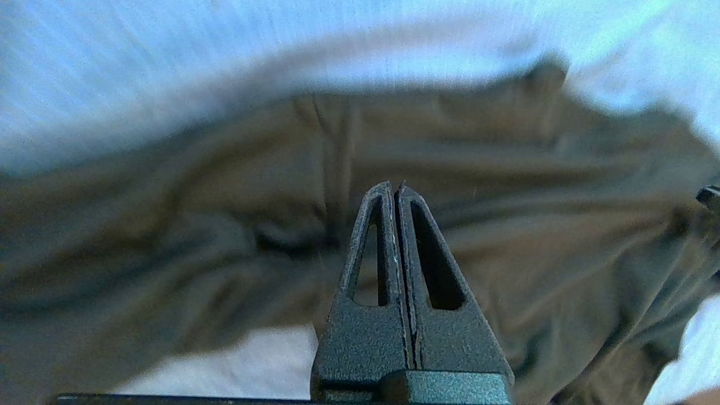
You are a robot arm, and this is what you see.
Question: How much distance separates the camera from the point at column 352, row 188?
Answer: It's roughly 20.7 cm from the lens.

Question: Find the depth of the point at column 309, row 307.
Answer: The depth is 21.1 cm.

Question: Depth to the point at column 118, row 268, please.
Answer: Somewhere near 18.1 cm.

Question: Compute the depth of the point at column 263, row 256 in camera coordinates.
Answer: Depth: 20.4 cm.

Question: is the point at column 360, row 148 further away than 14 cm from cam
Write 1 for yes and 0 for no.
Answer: 1

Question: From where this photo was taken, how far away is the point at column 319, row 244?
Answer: About 21.1 cm from the camera.

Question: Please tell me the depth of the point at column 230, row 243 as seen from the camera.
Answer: The depth is 19.4 cm.

